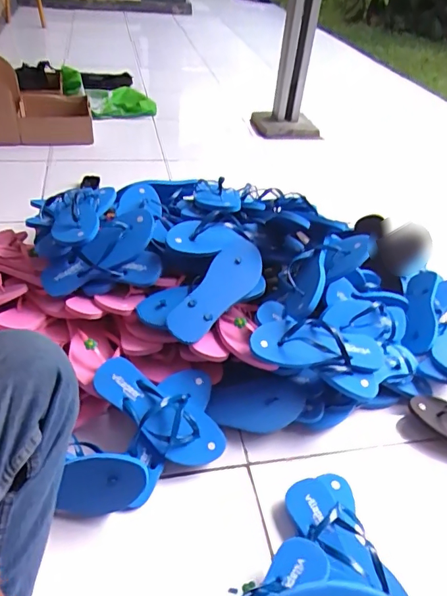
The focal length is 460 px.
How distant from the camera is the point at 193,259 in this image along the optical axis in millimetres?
866

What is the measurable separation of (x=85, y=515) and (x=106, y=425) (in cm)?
16.8

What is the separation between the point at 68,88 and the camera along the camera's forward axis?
1762mm

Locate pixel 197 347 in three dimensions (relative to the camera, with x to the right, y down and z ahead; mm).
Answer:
(-45, 84, 779)

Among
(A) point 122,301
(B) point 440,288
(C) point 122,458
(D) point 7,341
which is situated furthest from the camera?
(B) point 440,288

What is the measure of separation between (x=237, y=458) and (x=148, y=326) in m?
0.273

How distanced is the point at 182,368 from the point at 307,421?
0.246m

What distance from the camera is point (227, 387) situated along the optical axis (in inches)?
32.84

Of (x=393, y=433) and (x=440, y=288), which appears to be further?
(x=440, y=288)

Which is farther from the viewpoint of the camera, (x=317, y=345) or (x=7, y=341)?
(x=317, y=345)

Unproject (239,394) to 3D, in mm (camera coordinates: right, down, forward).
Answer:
(28, 173, 823)

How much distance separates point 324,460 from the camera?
80.8cm

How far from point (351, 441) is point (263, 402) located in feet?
0.639

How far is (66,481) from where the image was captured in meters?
0.646

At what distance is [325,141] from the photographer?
1.892 m

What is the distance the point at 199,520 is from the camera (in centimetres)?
77.1

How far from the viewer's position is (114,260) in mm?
865

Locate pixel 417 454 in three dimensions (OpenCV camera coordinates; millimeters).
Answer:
(336, 271, 805)

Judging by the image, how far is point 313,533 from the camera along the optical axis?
662mm

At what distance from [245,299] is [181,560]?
456mm

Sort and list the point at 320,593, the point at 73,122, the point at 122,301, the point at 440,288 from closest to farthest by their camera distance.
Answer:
the point at 320,593 → the point at 122,301 → the point at 440,288 → the point at 73,122

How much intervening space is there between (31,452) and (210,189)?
74.6 cm
